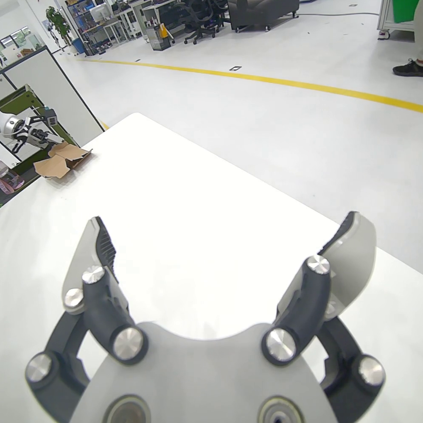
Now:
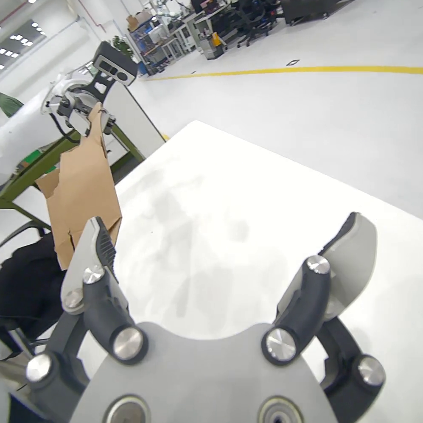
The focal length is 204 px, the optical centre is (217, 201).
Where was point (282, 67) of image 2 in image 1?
[226, 71]
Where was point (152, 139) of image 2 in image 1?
[88, 126]
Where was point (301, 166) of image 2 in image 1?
[234, 165]
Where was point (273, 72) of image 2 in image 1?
[218, 74]
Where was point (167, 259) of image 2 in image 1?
hidden
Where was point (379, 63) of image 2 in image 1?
[308, 80]
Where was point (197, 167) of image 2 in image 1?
[137, 160]
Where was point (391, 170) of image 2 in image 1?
[311, 174]
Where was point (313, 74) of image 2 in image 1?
[254, 82]
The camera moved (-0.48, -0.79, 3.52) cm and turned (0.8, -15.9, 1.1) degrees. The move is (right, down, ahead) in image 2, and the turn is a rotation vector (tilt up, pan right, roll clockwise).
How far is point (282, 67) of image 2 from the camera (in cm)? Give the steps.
Match in image 1: (226, 71)
Lens distortion: small
Corrected for the turn = (226, 71) rotated by (-0.8, 15.9, -1.1) degrees = (282, 68)
Parallax in y = 68 - 67 = 1 px, too small to triangulate
Depth ≈ 215.6 cm
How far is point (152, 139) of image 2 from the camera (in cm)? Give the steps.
Match in image 1: (88, 126)
Lens distortion: small
Corrected for the turn = (88, 126) rotated by (-0.8, 15.9, -1.1) degrees = (156, 140)
Parallax in x = 156 - 152 = 4 px, too small to triangulate
Depth ≈ 141.3 cm
